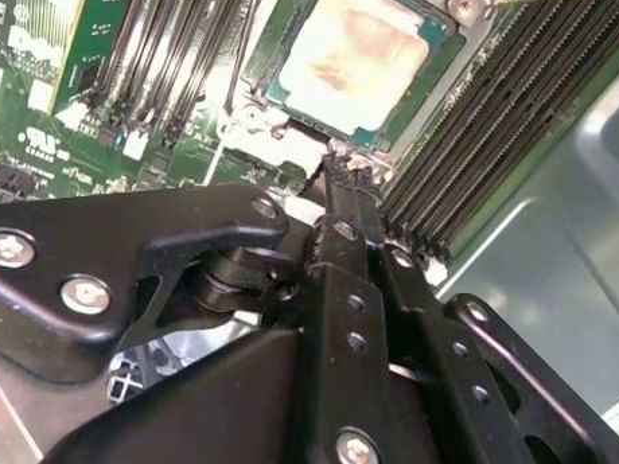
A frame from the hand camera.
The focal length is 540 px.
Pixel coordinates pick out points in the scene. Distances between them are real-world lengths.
Tell me the distance between pixel (x=598, y=244) and pixel (x=35, y=440). Roughly is fine.
=> ~7 inches
whats closer to the camera pixel (x=518, y=78) or pixel (x=35, y=440)
=> pixel (x=35, y=440)
What's the camera depth reading for pixel (x=194, y=106)? Roughly is fine.
=> ~8 inches
Depth estimate for pixel (x=279, y=16), please. Roughly is fine.
=> ~7 inches
